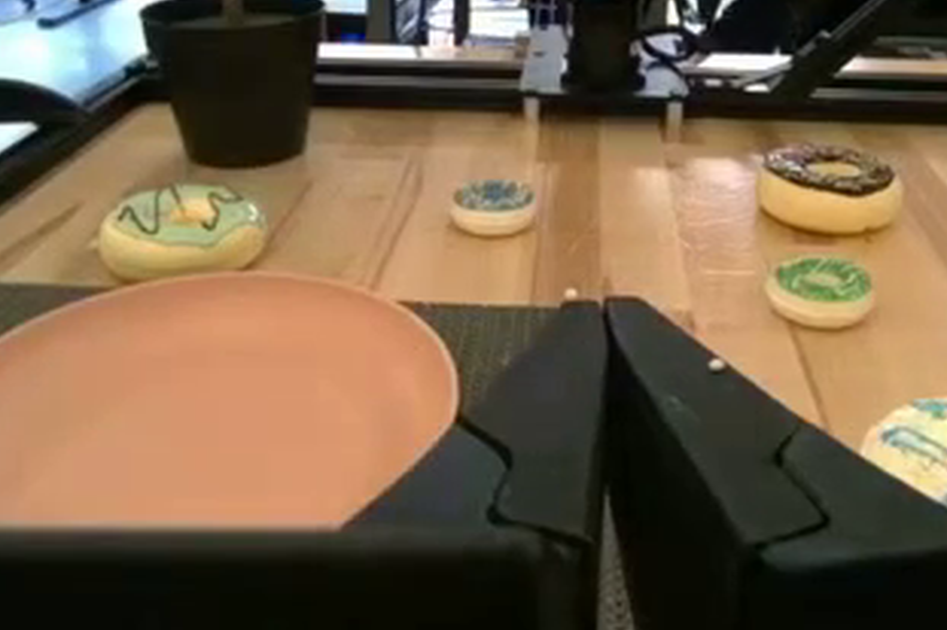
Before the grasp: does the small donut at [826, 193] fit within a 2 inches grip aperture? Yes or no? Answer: no
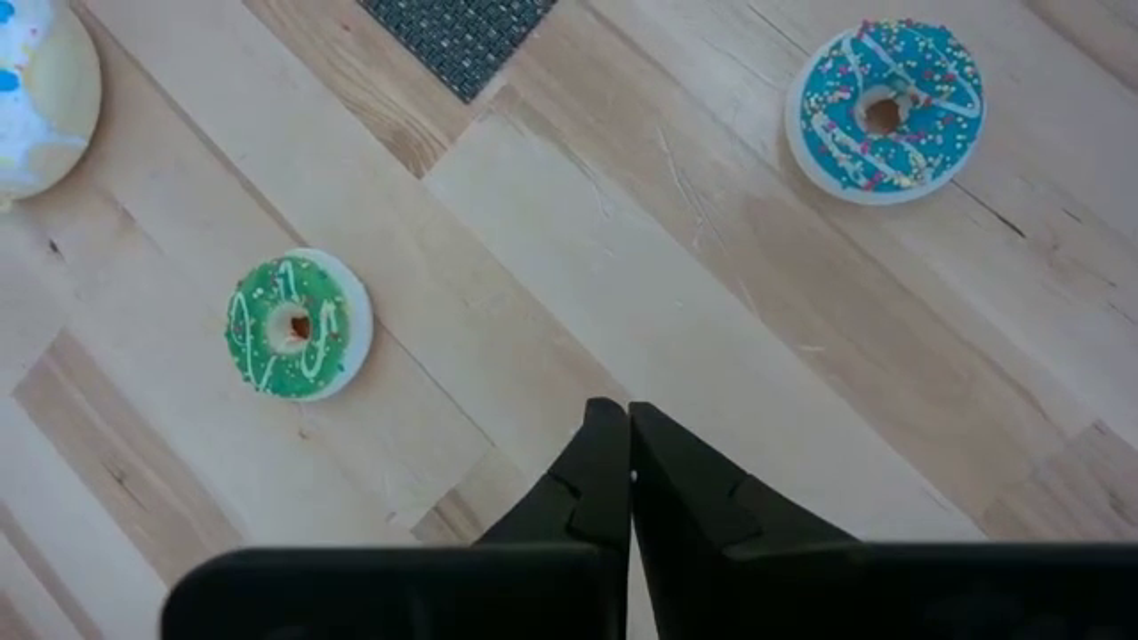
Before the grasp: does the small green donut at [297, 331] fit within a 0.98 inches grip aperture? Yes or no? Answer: no
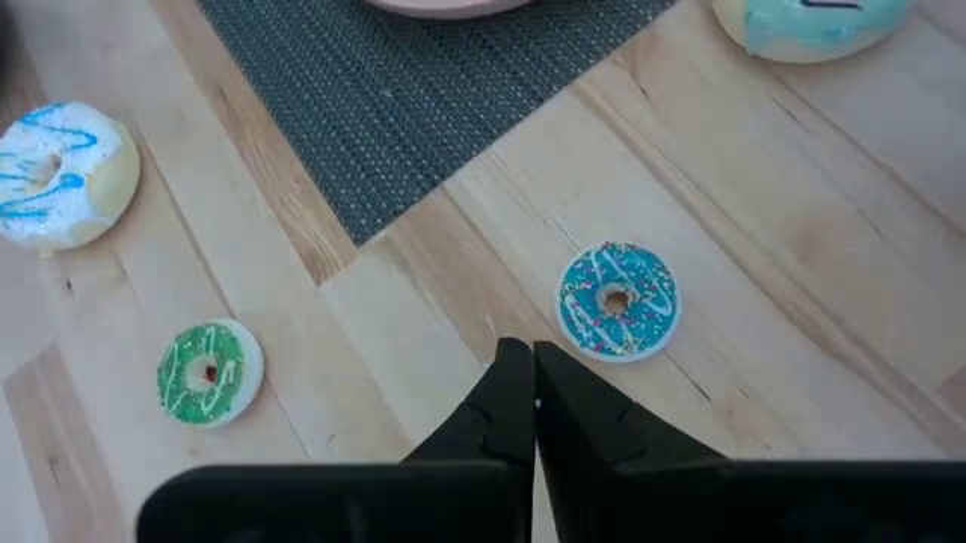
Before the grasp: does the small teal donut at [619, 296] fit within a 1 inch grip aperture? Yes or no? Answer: no
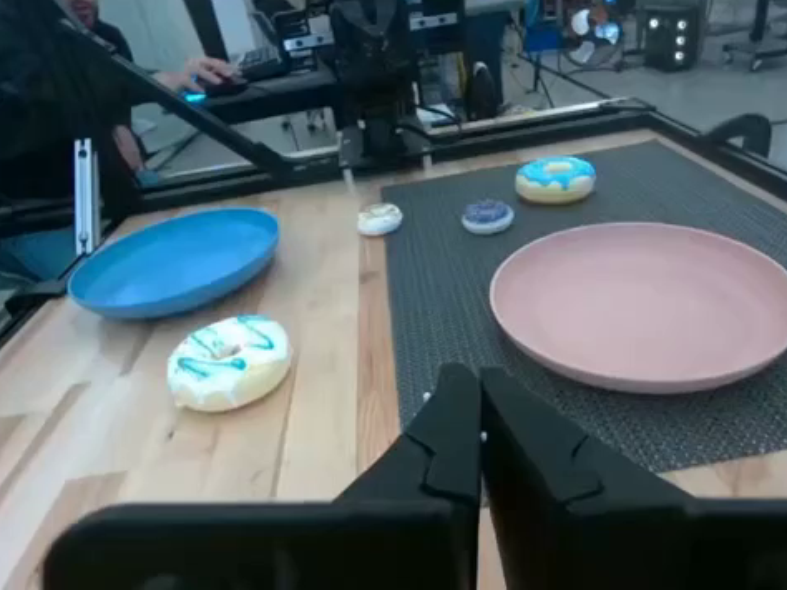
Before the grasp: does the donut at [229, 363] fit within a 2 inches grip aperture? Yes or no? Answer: no
